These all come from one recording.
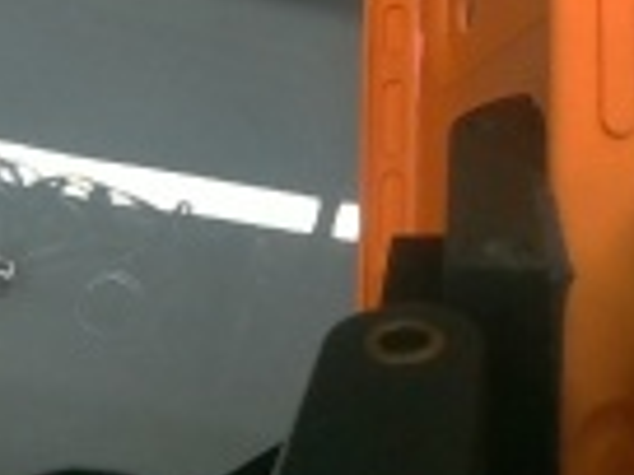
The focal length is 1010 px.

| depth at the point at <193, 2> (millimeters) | 215 |
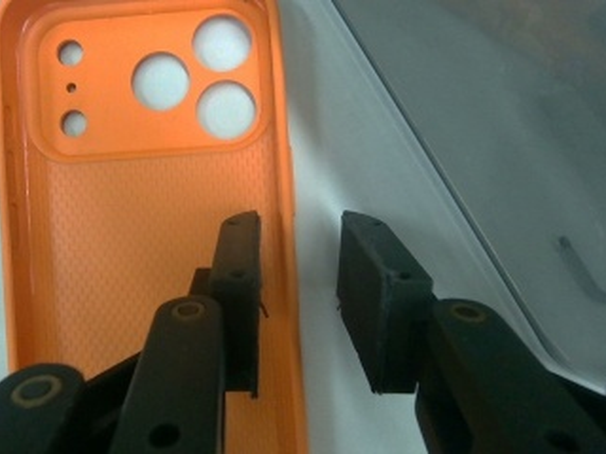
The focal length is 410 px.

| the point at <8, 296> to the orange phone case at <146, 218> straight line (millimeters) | 45 |
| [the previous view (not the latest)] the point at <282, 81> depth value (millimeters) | 211 |
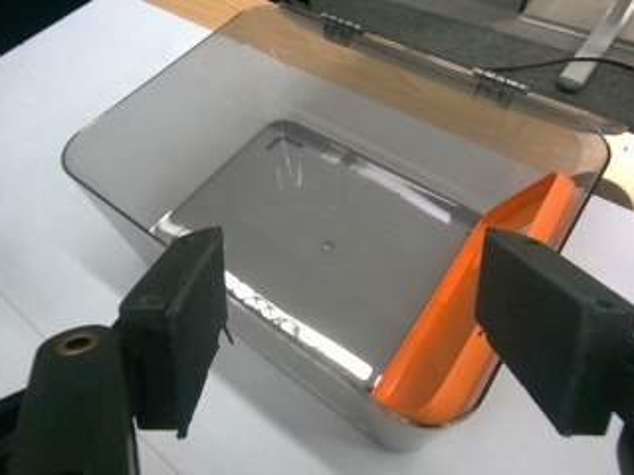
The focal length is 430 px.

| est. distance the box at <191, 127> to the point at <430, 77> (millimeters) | 158 |
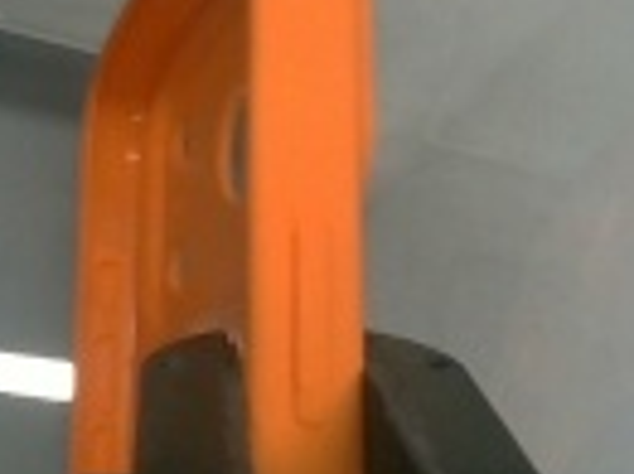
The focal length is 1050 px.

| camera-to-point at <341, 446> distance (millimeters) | 89 |
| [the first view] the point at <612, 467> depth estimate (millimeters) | 82 |
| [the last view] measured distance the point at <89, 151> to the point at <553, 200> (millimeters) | 83 |
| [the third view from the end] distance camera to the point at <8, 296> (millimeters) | 104 |
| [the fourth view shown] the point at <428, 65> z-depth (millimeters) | 197 |
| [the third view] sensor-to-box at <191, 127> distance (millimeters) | 289 |
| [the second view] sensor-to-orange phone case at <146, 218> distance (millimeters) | 103 |
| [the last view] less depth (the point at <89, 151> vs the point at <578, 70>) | point at <89, 151> |
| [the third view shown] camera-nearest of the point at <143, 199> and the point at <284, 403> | point at <284, 403> |
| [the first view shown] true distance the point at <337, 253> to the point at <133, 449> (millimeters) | 52 |
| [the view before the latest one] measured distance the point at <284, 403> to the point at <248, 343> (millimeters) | 41 |
